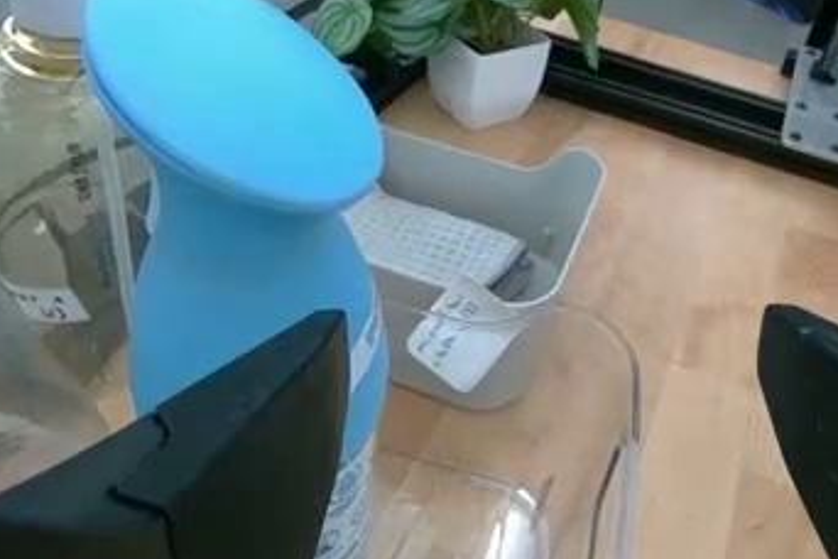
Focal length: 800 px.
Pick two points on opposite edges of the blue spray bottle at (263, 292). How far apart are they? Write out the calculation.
Real size ≈ 4.9 cm
Opposite edges: (133, 311), (373, 277)
Size in the image = √((373 - 133)² + (311 - 277)²) = 242 px
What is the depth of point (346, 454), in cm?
18.1
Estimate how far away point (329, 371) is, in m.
0.10
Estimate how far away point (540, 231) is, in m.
0.47
